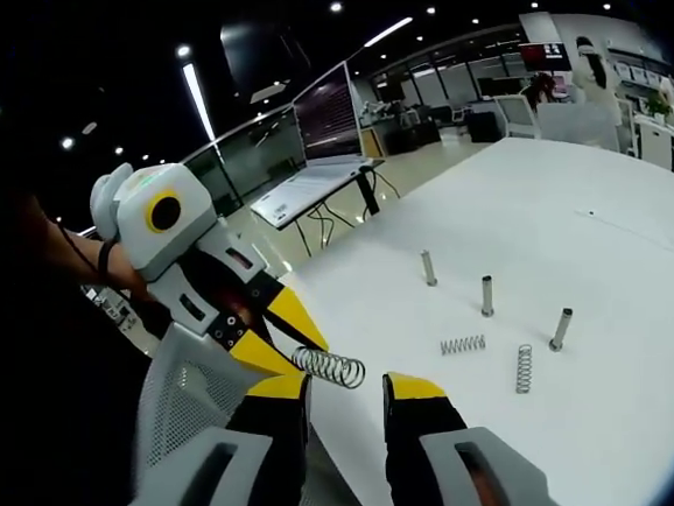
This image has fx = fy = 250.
**Question:** What's the depth of the spot at pixel x=141, y=224 in this frame (centimetres)? Use a full sentence.
**Answer:** The distance from the camera to the spot at pixel x=141, y=224 is 11.6 cm.

**Question:** Camera distance of the spot at pixel x=279, y=173 (centimetres)? Use a full sentence.
**Answer:** From the look of it, the spot at pixel x=279, y=173 is 559.0 cm from the camera.

**Question:** What is the depth value of the spot at pixel x=388, y=121 (centimetres)? Use a full sentence.
**Answer:** Measured from the camera, the spot at pixel x=388, y=121 is 466.4 cm away.

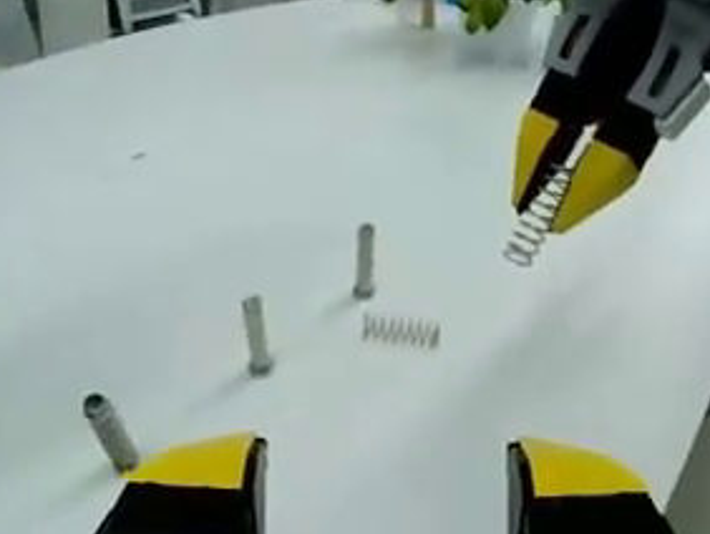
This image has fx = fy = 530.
**Question:** What's the depth of the spot at pixel x=18, y=285 in this frame (centimetres)? Use a full sentence.
**Answer:** The distance from the camera to the spot at pixel x=18, y=285 is 38.2 cm.

**Question:** Camera distance of the spot at pixel x=406, y=36 (centimetres)? Use a full sentence.
**Answer:** From the look of it, the spot at pixel x=406, y=36 is 100.1 cm from the camera.

**Question:** What is the depth value of the spot at pixel x=39, y=348 (centimetres)? Use a full sentence.
**Answer:** Measured from the camera, the spot at pixel x=39, y=348 is 33.3 cm away.

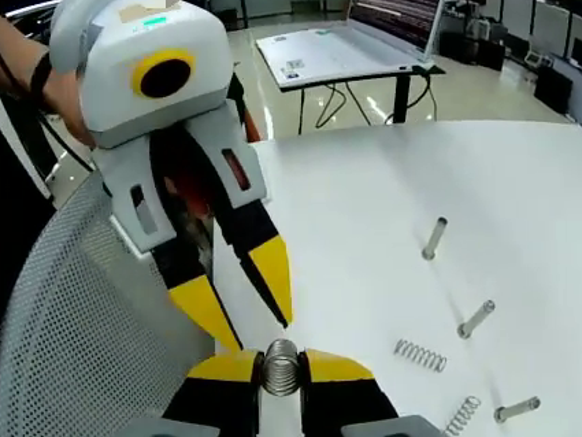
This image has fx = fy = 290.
**Question:** What's the depth of the spot at pixel x=311, y=160 in this frame (centimetres)? Use a full sentence.
**Answer:** The distance from the camera to the spot at pixel x=311, y=160 is 46.3 cm.

**Question:** Camera distance of the spot at pixel x=85, y=70 (centimetres)? Use a full sentence.
**Answer:** From the look of it, the spot at pixel x=85, y=70 is 8.2 cm from the camera.

**Question:** What is the depth value of the spot at pixel x=221, y=89 (centimetres)? Use a full sentence.
**Answer:** Measured from the camera, the spot at pixel x=221, y=89 is 13.3 cm away.

